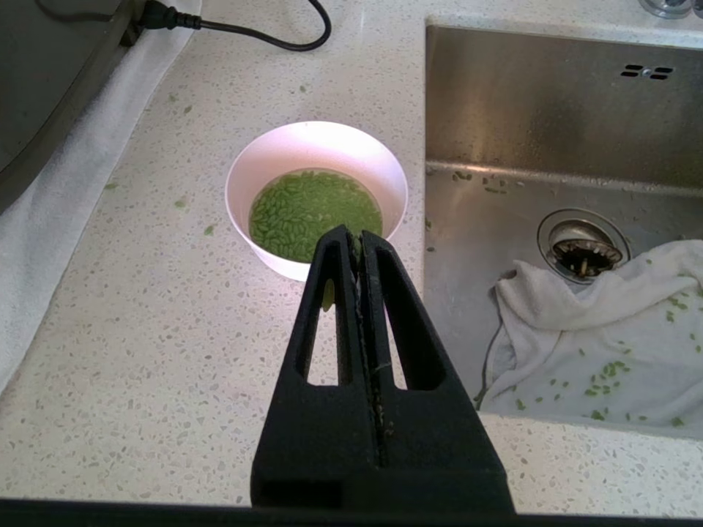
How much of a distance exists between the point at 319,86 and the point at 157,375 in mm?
300

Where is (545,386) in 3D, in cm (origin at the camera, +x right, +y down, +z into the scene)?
(20.0, 12.8, 51.0)

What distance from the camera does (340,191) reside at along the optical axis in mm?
356

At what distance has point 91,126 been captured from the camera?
0.387 metres

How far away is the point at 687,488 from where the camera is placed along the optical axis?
0.905ft

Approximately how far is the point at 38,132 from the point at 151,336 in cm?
16.1

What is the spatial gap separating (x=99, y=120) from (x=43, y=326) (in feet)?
0.617

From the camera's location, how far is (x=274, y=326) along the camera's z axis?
324mm

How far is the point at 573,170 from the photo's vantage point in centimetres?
69.5

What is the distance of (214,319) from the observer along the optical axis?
12.72 inches

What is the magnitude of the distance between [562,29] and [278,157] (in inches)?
14.54

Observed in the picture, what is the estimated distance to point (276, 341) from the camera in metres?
0.318

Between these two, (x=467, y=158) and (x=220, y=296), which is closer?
(x=220, y=296)

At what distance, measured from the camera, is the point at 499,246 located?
0.635 meters

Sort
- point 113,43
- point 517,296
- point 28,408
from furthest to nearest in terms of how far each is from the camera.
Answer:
point 517,296
point 113,43
point 28,408

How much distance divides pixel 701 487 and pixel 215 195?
1.210ft

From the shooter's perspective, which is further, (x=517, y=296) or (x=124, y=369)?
(x=517, y=296)

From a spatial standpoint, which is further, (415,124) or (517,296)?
(517,296)

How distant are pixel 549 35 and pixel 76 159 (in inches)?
19.48

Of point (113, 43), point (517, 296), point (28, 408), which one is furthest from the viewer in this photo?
point (517, 296)

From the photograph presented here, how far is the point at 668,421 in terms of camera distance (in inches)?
19.59

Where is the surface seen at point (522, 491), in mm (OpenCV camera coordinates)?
(92, 125, 266)

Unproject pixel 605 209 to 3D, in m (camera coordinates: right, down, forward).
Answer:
(0.347, -0.074, 0.681)
